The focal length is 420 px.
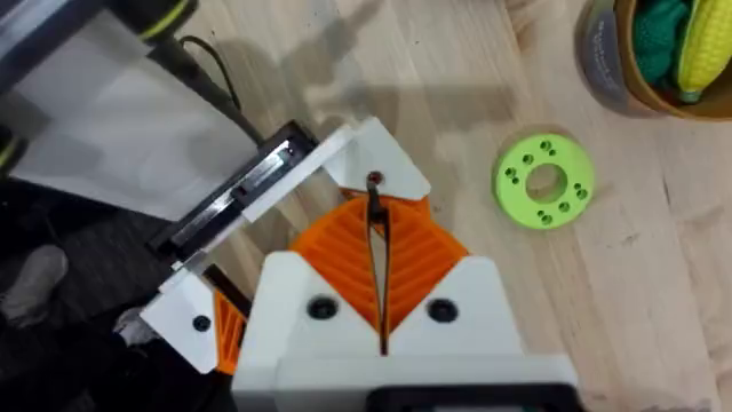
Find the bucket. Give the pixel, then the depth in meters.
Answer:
(601, 63), 0.307 meters

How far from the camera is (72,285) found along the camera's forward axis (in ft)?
4.79

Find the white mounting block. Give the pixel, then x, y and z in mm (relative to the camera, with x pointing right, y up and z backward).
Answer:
[368, 160], at (-1, 21, -221)

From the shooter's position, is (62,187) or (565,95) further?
(565,95)

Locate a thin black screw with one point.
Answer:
(374,206)

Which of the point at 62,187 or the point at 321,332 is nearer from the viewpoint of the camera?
the point at 321,332

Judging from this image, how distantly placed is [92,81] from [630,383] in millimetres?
508

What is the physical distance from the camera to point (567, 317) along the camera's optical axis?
0.41m

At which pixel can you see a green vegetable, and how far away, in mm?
[655,28], 284 mm

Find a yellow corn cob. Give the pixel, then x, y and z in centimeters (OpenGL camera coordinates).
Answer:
[699,46], at (22.8, 10.7, -29.0)

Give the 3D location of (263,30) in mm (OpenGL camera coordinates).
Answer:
(-93, 148, -365)

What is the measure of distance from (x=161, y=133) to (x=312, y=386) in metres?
0.11

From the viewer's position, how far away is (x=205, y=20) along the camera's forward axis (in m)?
0.37

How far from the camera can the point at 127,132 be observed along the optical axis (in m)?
0.14

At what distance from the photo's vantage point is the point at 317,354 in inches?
4.08

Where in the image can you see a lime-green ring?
(544, 181)

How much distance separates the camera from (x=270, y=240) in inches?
16.14

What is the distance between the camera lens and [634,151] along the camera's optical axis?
1.218ft

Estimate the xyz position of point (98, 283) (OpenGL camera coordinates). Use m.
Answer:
(-0.946, -0.290, -1.454)

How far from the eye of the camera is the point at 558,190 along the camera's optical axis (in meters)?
0.37

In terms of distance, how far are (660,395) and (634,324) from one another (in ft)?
0.28

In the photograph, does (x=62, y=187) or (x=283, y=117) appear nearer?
(x=62, y=187)
